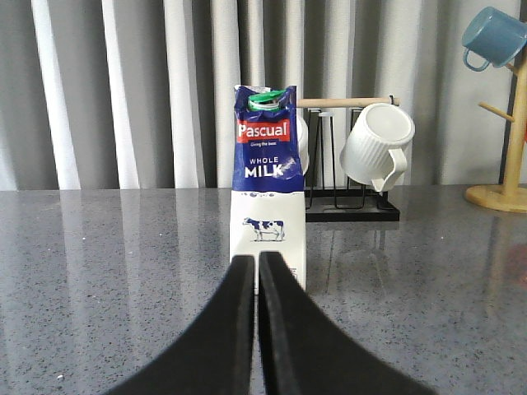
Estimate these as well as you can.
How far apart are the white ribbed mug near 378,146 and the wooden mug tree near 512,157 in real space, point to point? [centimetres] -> 28.1
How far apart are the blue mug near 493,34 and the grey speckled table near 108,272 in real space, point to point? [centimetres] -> 62.8
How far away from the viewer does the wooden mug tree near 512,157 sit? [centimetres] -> 66.0
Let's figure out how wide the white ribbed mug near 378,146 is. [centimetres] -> 8.3
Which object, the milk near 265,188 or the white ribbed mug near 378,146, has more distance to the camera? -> white ribbed mug
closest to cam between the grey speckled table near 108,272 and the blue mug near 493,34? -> grey speckled table
